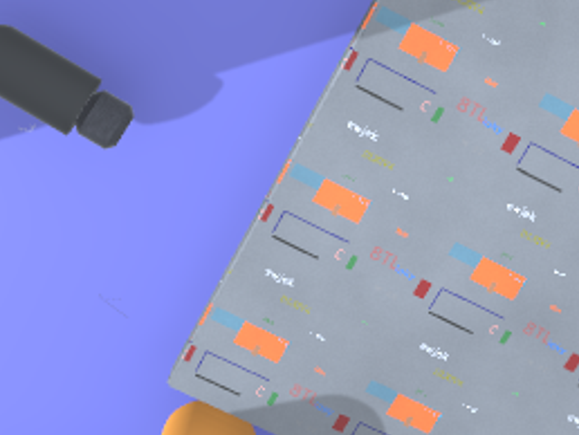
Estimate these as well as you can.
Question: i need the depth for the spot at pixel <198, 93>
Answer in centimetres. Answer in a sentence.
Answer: The distance between the lens and the spot at pixel <198, 93> is 37.6 cm.

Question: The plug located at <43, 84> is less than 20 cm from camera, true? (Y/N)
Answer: N.

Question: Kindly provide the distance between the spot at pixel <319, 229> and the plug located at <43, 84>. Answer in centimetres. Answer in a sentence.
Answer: Measured point to point, the spot at pixel <319, 229> and the plug located at <43, 84> are 9.5 cm apart.

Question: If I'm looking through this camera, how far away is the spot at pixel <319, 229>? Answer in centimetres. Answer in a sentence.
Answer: The depth of the spot at pixel <319, 229> is 37.7 cm.

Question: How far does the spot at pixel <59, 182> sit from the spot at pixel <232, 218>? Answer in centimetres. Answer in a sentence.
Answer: The Euclidean distance from the spot at pixel <232, 218> to the spot at pixel <59, 182> measures 5.6 cm.

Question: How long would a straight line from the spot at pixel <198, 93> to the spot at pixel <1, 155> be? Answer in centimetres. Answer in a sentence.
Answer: Going straight from the spot at pixel <198, 93> to the spot at pixel <1, 155> covers 6.7 cm.

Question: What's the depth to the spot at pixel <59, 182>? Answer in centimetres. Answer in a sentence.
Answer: The distance from the camera to the spot at pixel <59, 182> comes out to 39.2 cm.

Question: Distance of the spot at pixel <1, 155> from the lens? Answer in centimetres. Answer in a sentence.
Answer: The spot at pixel <1, 155> is at a depth of 39.0 cm.

